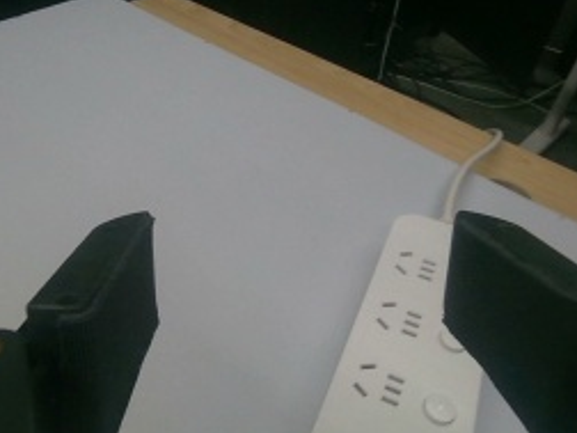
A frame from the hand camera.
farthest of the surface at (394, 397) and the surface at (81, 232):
surface at (81, 232)
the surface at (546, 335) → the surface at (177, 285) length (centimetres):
25.8
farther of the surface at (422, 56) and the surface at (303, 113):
surface at (422, 56)
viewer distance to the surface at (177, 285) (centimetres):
31.0
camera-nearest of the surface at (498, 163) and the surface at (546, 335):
surface at (546, 335)
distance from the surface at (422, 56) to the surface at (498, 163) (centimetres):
166.8
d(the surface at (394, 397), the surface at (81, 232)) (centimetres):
22.7
